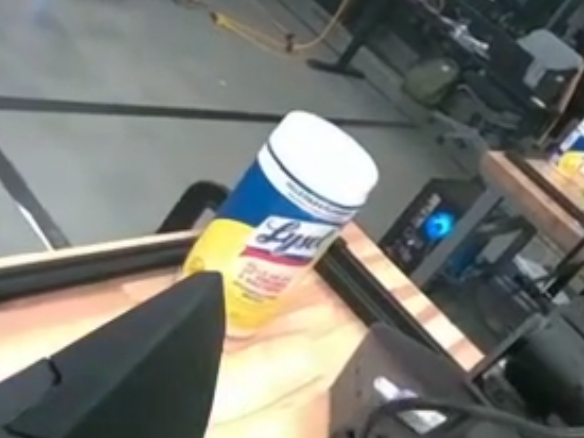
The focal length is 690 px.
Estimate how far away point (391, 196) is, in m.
3.848
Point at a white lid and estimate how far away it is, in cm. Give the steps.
Location: (323, 158)
Edge pixels: (278, 123), (368, 191)
Apparent size = sqrt((368 - 278)^2 + (191 - 123)^2) = 113 px
Physical size: about 10.5 cm
Distance = focal length * physical size / apparent size = 690 * 10.5 / 113 = 64.1 cm
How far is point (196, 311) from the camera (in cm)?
8.9
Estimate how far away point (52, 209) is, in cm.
205.1
